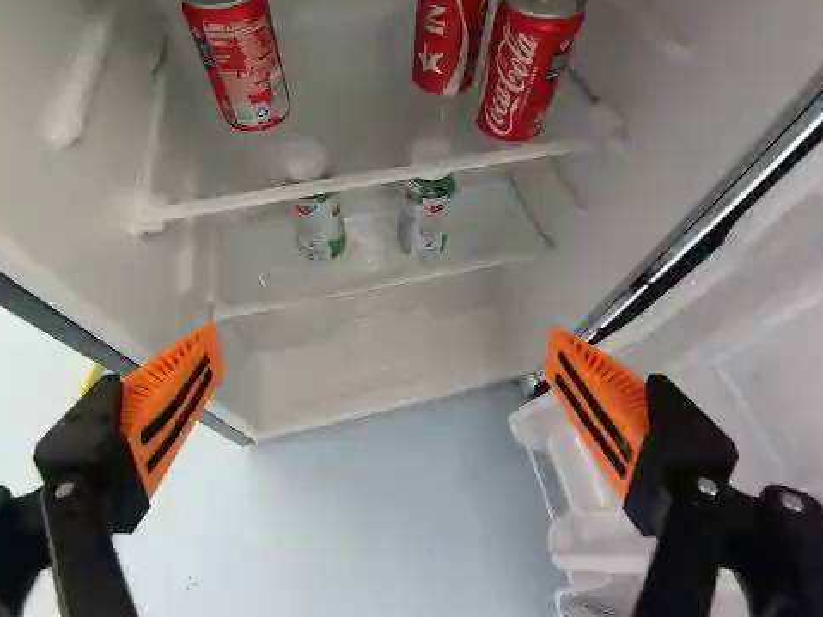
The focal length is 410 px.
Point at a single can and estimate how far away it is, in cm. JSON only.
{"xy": [234, 54], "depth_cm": 28.6}
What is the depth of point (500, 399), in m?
0.604
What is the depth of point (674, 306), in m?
0.260
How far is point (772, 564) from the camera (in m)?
0.095
